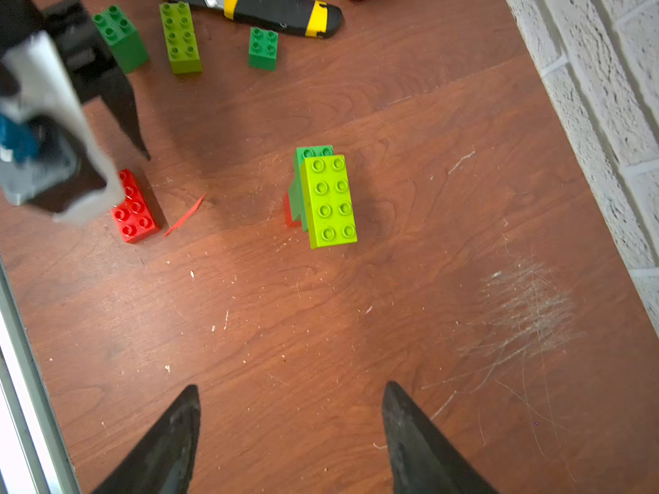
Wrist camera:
Distance of pixel column 619, row 341 from camera < 900 mm?
yes

Checking: how far is pixel column 364, row 70 from pixel column 9, row 216?
Close to 415 mm.

How far away does pixel column 364, row 70 sit from the point where this was shot?
About 354 mm from the camera.

